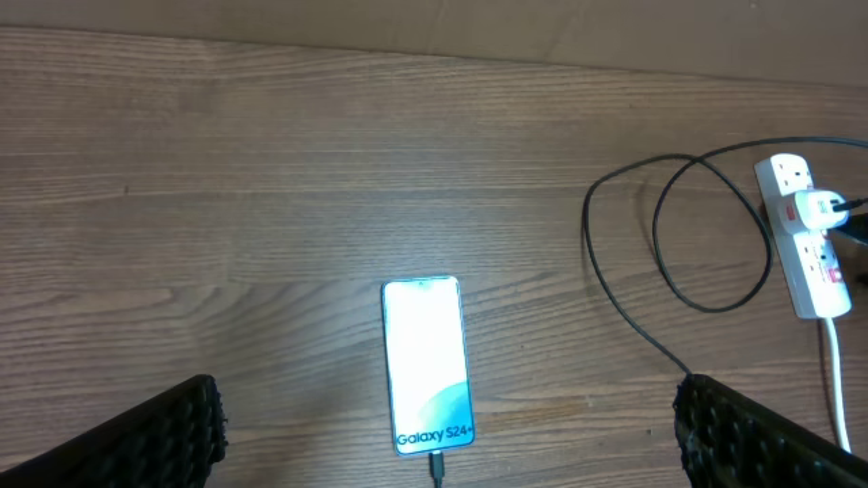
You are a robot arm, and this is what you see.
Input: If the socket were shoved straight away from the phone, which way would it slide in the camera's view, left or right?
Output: right
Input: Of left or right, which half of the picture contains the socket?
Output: right
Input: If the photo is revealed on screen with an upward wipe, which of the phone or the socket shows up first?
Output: the phone
